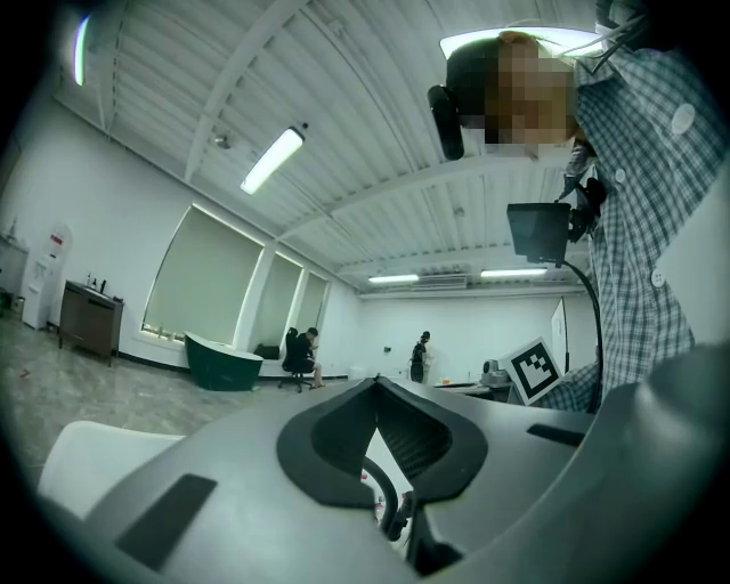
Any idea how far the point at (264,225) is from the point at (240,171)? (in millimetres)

They're about 1358 millimetres apart.

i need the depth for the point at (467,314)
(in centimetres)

Depth: 410.4 centimetres.

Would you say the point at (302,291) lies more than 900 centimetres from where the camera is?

nope

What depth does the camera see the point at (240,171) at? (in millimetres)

Somewhere near 2107 millimetres.

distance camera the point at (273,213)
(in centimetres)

Roughly 320.1 centimetres.

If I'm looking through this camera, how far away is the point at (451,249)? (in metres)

Maybe 3.444 metres.

